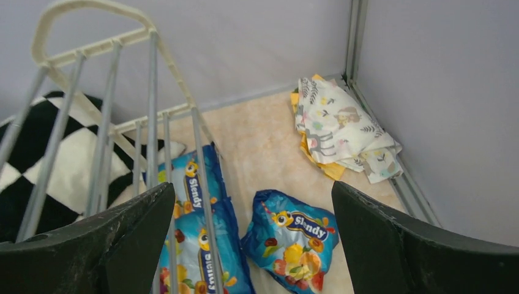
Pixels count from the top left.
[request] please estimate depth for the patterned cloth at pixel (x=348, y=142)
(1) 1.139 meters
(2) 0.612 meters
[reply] (2) 0.612 meters
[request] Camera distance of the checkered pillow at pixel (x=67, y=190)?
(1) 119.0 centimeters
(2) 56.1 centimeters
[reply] (2) 56.1 centimeters
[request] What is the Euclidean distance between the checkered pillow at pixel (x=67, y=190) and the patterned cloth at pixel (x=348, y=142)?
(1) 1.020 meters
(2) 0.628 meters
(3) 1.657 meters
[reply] (2) 0.628 meters
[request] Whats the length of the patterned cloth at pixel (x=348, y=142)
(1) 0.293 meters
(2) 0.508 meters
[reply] (1) 0.293 meters
